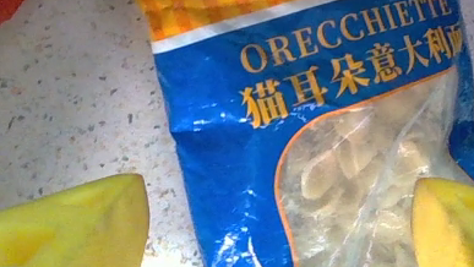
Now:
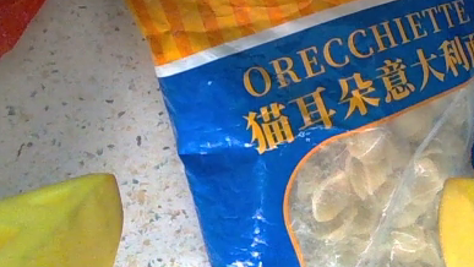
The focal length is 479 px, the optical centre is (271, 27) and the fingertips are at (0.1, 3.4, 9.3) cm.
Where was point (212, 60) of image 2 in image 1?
[210, 36]
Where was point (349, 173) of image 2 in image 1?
[338, 151]
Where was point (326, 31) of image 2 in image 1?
[320, 13]
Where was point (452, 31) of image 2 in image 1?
[436, 21]
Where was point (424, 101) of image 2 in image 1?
[410, 83]
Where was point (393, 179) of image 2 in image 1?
[378, 161]
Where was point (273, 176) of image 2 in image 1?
[266, 151]
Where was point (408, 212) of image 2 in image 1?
[390, 193]
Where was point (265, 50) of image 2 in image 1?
[261, 29]
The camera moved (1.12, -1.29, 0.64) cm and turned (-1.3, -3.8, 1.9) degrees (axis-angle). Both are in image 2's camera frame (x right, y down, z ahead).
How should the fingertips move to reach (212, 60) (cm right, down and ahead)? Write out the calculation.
Same point in image 1: (210, 36)
Lens distortion: small
With the camera's turn undone = (210, 36) rotated by (1.3, 3.8, -1.9) degrees = (242, 27)
Parallax in y = 27 - 60 = -33 px
Pixels from centre = 27 - 27 = 0 px
Depth = (focal length · move down - pixels from centre · move ahead) / parallax = (479 · (-1.29) - 0 · 0.64) / (-33) = (-617.91 - 0) / (-33) = -617.91 / (-33) = 18.7 cm
Right of the camera = (x - centre x) · depth / focal length = (212 - 271) · 18.7 / 479 = -2.3 cm
Down from the camera = (y - centre y) · depth / focal length = (60 - 27) · 18.7 / 479 = 1.3 cm
Offset = (right, down, depth) - fingertips = (-2.3, 1.3, 18.7) - (0.1, 3.4, 9.3) = (-2.4, -2.1, 9.4) cm
Between the fingers? no
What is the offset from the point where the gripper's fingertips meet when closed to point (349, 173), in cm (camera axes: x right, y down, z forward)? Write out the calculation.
Same point in image 1: (338, 151)
Lens distortion: small
With the camera's turn undone = (338, 151) rotated by (1.3, 3.8, -1.9) degrees = (374, 138)
Parallax in y = 138 - 173 = -35 px
Pixels from centre = 138 - 27 = 111 px
Depth = (focal length · move down - pixels from centre · move ahead) / parallax = (479 · (-1.29) - 111 · 0.64) / (-35) = (-617.91 - 71.04) / (-35) = -688.95 / (-35) = 19.7 cm
Right of the camera = (x - centre x) · depth / focal length = (349 - 271) · 19.7 / 479 = 3.2 cm
Down from the camera = (y - centre y) · depth / focal length = (173 - 27) · 19.7 / 479 = 6.0 cm
Offset = (right, down, depth) - fingertips = (3.2, 6.0, 19.7) - (0.1, 3.4, 9.3) = (3.1, 2.6, 10.4) cm
Between the fingers? no
